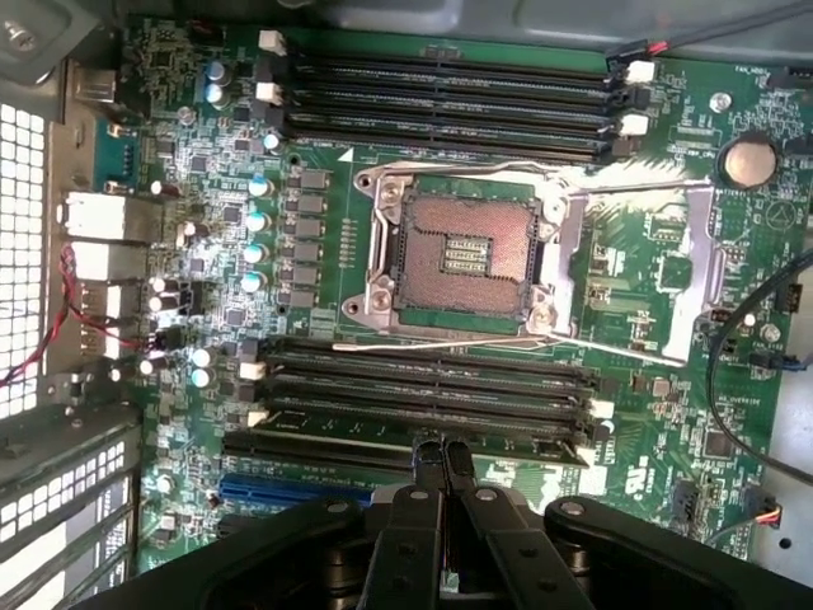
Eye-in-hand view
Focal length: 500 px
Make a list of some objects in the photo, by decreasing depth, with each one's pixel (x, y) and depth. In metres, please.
- green motherboard: [278, 237], 0.223 m
- red wire: [66, 266], 0.201 m

